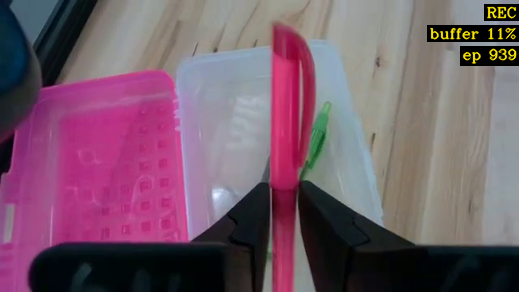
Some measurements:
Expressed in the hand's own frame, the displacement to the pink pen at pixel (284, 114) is 0.1 inches left, 1.3 inches up and 0.1 inches back.
